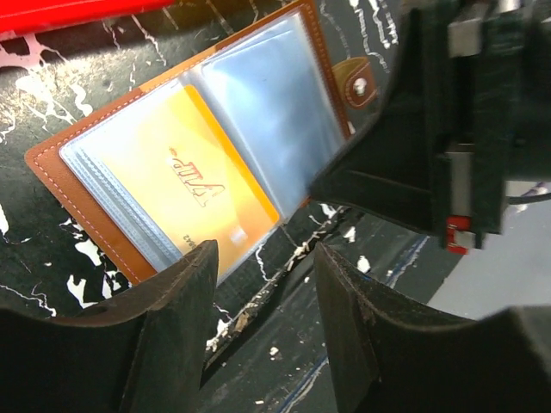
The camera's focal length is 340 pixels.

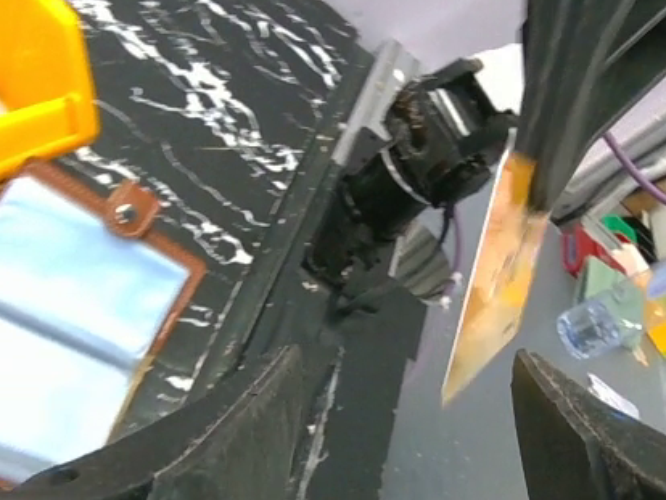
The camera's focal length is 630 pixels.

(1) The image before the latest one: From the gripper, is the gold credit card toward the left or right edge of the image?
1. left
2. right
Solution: 1
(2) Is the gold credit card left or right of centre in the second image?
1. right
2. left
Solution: 1
